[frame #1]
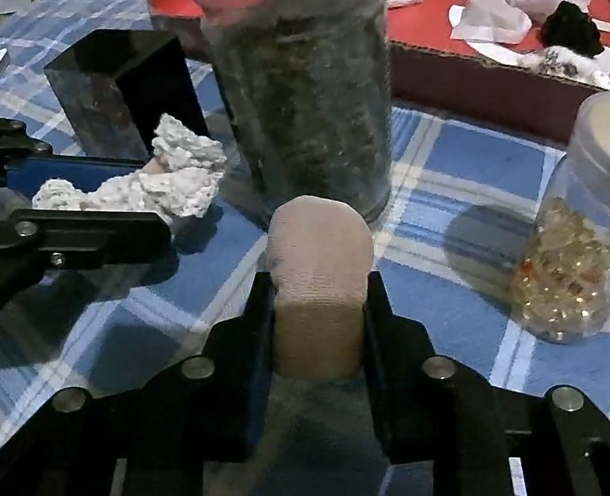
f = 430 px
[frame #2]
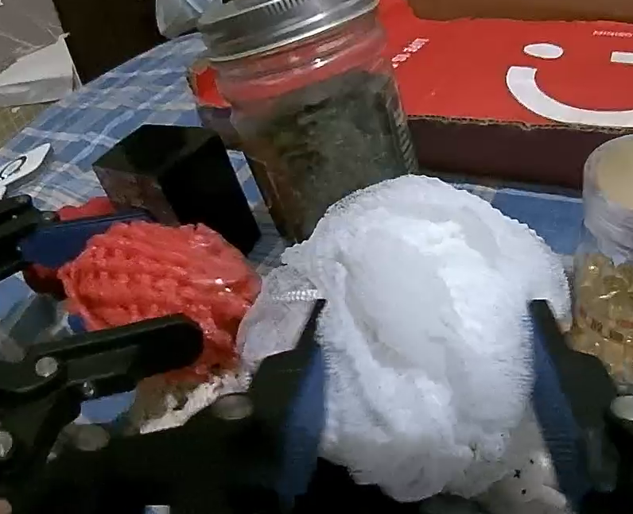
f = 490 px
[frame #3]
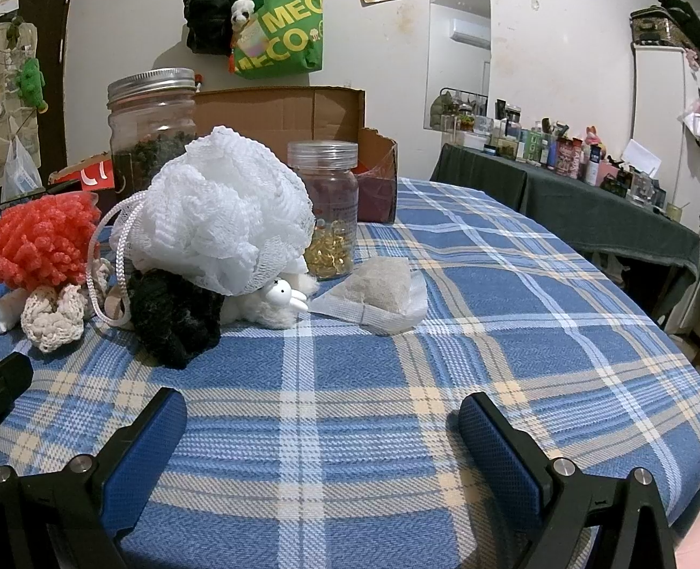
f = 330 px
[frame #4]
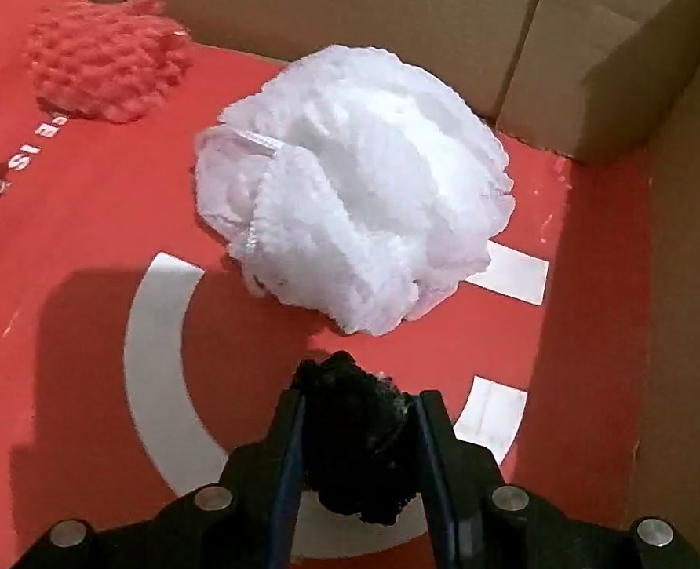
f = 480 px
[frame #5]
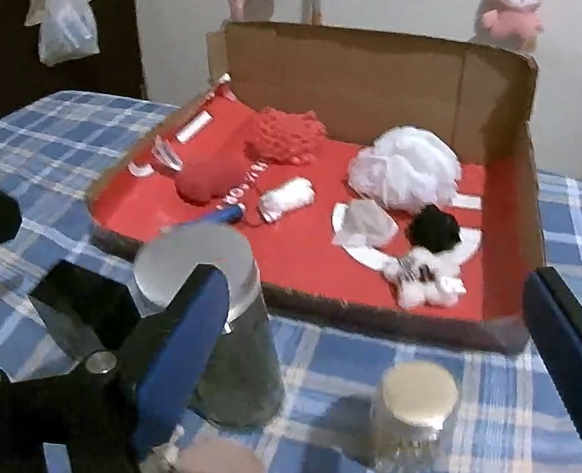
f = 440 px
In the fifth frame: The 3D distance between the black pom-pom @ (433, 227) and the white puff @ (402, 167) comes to 6.3 cm.
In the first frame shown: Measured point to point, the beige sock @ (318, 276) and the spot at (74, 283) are 12.7 cm apart.
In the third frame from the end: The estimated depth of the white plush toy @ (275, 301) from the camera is 14.5 cm.
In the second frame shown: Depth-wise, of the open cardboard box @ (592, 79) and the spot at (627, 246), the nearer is the spot at (627, 246).
